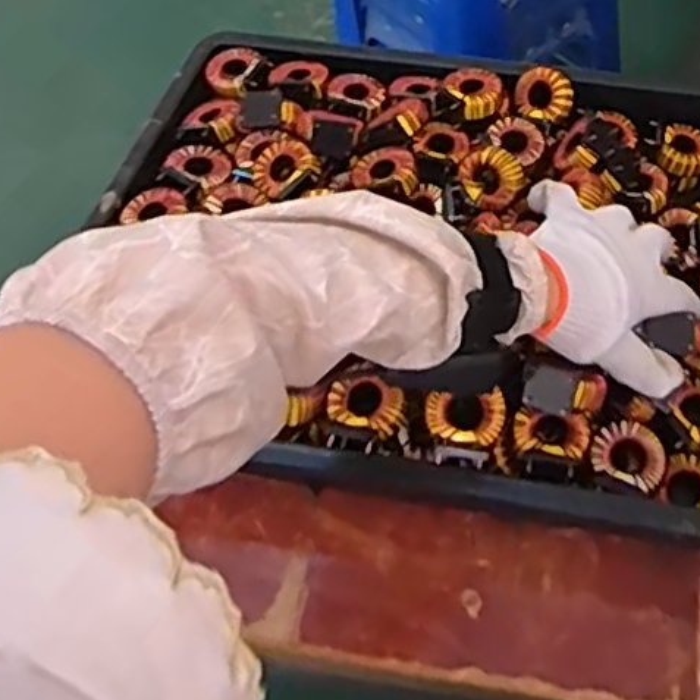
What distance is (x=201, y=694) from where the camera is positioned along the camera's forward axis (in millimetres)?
208

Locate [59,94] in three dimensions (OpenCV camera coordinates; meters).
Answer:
(-0.673, -0.618, 2.102)

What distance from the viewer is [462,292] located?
0.421 metres

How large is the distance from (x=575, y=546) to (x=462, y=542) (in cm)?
7.3

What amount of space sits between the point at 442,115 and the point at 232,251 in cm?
37.0

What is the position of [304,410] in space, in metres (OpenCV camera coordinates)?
(-0.023, 0.032, 0.552)

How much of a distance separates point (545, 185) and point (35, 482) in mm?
459

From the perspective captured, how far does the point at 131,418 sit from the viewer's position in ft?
0.974

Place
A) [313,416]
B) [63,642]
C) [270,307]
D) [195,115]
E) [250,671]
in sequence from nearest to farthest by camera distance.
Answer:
[63,642] < [250,671] < [270,307] < [313,416] < [195,115]

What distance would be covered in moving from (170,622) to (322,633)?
386mm

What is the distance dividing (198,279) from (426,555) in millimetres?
325

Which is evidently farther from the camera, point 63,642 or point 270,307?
point 270,307

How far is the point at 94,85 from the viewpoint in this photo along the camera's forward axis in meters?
2.105

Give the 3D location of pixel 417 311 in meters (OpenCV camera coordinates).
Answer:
(0.035, -0.020, 0.422)

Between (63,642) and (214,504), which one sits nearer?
(63,642)

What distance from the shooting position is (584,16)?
1.171 m

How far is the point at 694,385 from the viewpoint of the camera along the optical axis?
0.570 metres

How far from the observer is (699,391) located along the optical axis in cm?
56.8

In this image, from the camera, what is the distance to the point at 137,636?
0.198m

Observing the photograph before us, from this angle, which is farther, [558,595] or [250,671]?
[558,595]

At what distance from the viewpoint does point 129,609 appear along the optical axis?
199 millimetres

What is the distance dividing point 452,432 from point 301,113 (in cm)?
29.6

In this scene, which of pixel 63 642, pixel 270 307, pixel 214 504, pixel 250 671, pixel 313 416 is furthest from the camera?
pixel 214 504
